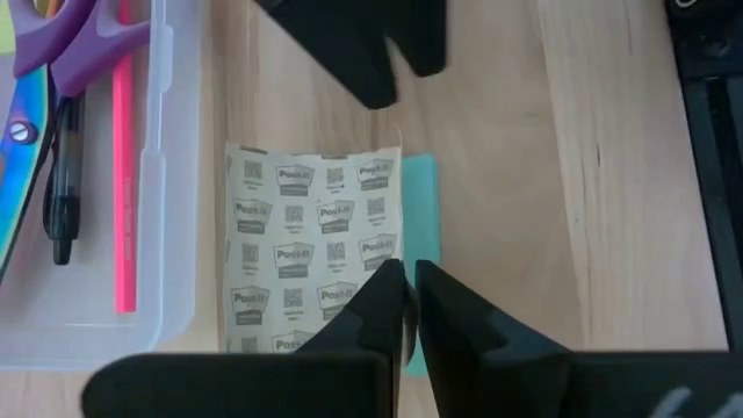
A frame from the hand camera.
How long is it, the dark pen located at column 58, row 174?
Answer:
0.072 metres
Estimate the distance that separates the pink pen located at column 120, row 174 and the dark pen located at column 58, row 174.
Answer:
0.027 metres
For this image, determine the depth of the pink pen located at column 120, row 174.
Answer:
0.162 metres
